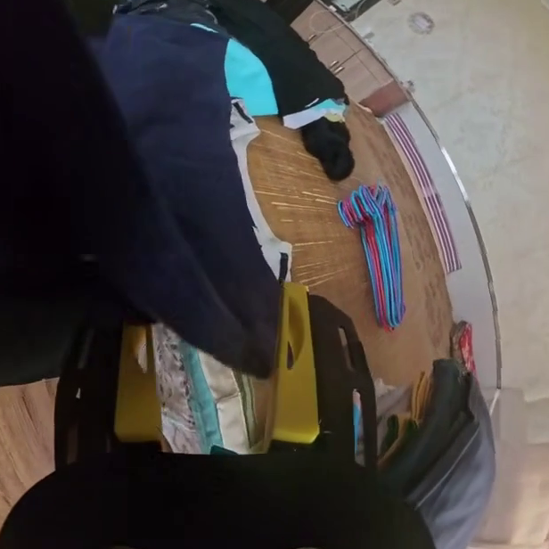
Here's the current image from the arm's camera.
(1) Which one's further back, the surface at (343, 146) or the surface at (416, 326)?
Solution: surface at (416, 326)
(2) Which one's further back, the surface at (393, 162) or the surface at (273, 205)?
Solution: surface at (393, 162)
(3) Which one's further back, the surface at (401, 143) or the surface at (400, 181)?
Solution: surface at (401, 143)
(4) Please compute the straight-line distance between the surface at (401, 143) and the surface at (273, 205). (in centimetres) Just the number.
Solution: 288
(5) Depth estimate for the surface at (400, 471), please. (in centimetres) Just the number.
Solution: 25
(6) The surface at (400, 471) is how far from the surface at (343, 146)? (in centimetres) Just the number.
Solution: 98
